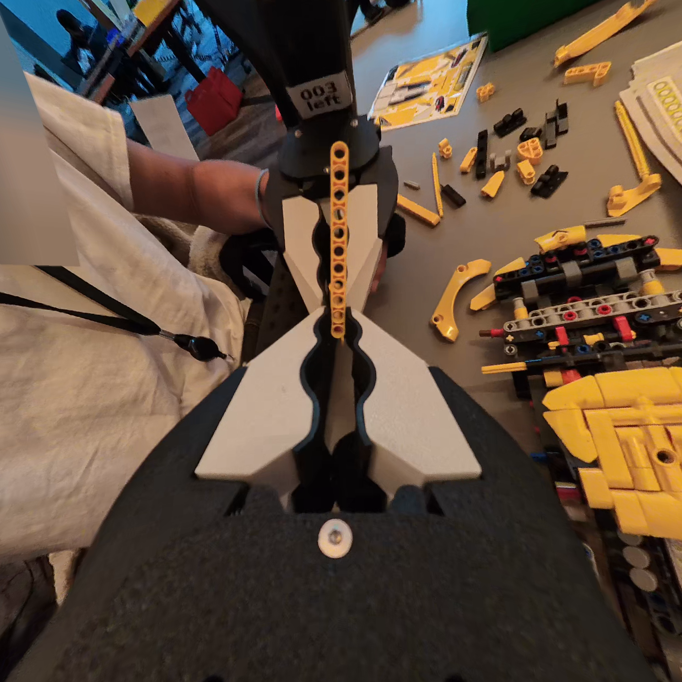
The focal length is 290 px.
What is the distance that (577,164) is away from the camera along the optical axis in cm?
23.1

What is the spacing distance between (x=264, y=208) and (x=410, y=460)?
0.36 metres

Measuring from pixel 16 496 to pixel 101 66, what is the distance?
4381mm

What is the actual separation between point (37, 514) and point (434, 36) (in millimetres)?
674

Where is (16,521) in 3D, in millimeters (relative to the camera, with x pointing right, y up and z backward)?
(-249, -139, -220)

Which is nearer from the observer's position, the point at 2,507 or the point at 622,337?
the point at 622,337

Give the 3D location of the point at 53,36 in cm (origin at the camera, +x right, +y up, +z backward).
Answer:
(-329.6, 349.1, -327.6)

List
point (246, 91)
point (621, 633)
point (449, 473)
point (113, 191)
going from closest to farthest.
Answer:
point (621, 633) < point (449, 473) < point (113, 191) < point (246, 91)

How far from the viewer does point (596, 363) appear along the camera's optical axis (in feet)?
0.50

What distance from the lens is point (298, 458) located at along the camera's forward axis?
0.07m

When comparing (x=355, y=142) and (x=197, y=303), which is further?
(x=197, y=303)

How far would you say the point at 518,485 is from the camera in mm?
61

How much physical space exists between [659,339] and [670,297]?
0.080 feet

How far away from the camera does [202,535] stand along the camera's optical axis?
0.05m

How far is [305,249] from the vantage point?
18.2 cm

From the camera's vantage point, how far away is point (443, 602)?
0.04 metres

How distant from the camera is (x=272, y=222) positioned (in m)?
0.19

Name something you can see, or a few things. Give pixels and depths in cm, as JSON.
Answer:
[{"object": "long yellow beam", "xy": [339, 236], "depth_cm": 13.3}]
